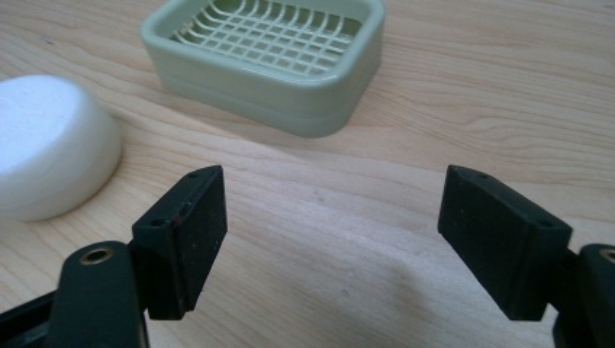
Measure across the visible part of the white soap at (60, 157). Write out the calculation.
Physical span ≈ 6.3 cm
Opposite edges: (60, 77), (60, 213)
Span in the image = 213 − 77 = 136 px
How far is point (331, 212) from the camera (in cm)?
13.7
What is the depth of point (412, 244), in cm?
12.7
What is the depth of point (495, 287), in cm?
7.3
